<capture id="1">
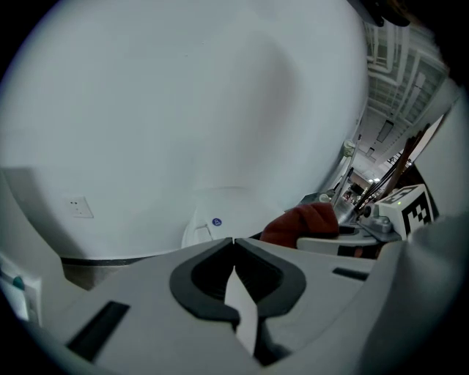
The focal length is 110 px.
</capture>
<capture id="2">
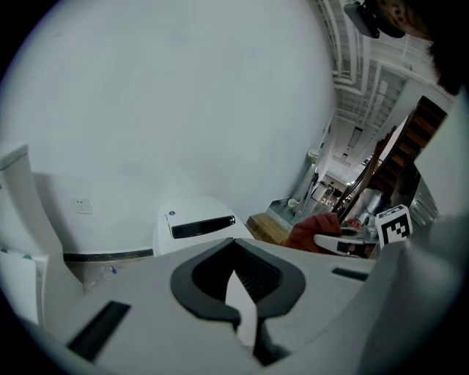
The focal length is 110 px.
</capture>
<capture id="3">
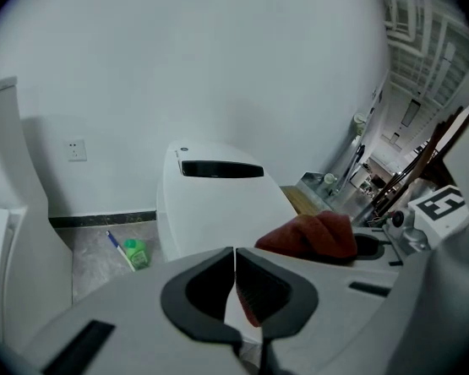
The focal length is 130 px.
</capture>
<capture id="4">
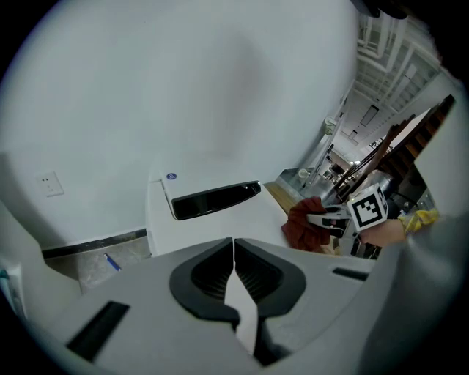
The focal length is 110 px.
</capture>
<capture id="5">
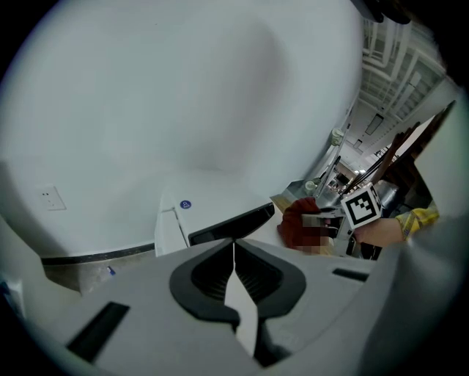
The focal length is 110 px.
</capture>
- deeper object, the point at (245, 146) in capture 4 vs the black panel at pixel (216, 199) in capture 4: the point at (245, 146) in capture 4
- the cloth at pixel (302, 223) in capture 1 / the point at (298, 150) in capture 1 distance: 0.543 m
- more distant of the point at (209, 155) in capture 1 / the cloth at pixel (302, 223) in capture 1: the point at (209, 155) in capture 1
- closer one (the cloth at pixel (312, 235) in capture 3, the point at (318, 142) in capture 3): the cloth at pixel (312, 235) in capture 3
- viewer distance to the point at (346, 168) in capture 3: 1.118 m
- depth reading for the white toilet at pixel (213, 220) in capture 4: 0.224 m
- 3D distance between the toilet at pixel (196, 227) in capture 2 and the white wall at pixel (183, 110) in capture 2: 0.440 m
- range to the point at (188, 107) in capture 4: 0.267 m
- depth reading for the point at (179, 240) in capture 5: 0.163 m
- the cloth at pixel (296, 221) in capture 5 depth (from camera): 0.281 m
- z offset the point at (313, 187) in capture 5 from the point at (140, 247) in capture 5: 0.855 m
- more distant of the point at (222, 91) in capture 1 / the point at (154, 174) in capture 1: the point at (154, 174) in capture 1
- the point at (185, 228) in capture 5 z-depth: 0.176 m
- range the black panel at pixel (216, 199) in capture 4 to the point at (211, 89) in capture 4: 0.320 m
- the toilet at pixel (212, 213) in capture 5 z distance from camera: 0.221 m
